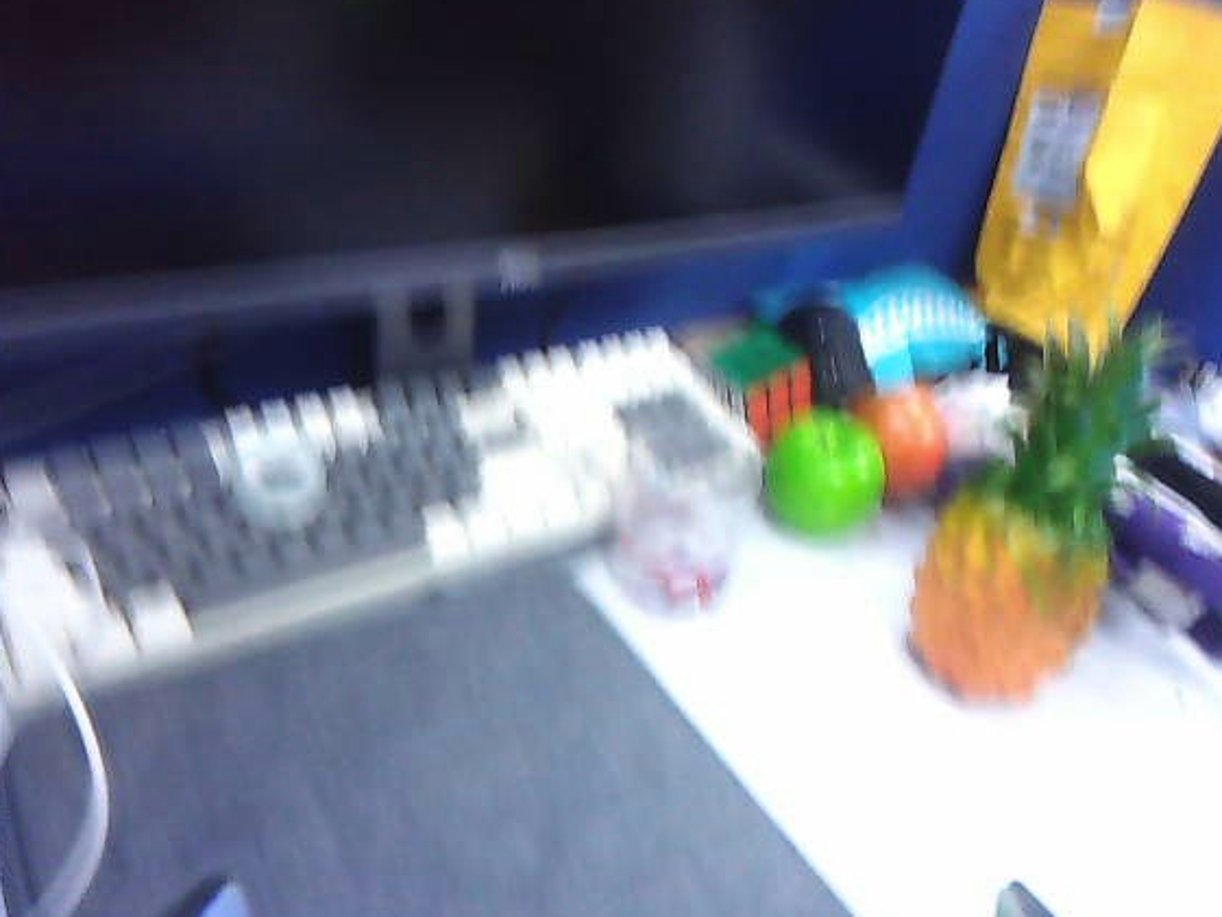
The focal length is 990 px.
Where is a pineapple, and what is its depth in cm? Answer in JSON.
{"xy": [1011, 578], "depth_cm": 52.1}
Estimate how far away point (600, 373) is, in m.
0.678
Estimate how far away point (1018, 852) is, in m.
0.488
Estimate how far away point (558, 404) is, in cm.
64.4
